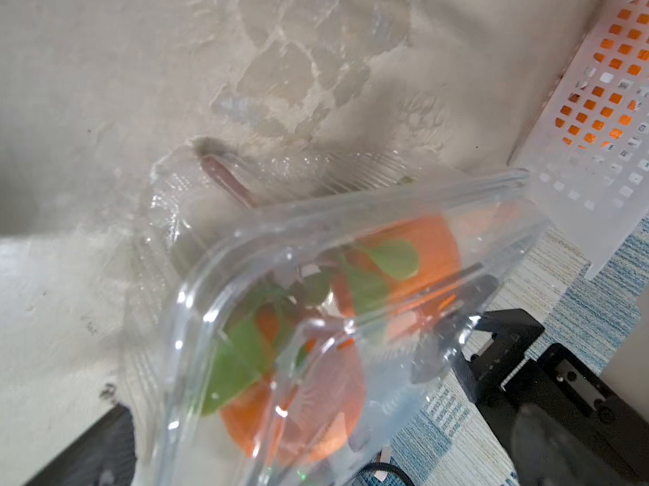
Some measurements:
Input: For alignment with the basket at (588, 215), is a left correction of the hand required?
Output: No
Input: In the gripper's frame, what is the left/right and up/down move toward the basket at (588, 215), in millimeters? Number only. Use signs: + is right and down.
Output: (206, 57)
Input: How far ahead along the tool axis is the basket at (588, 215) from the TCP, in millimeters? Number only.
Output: 205
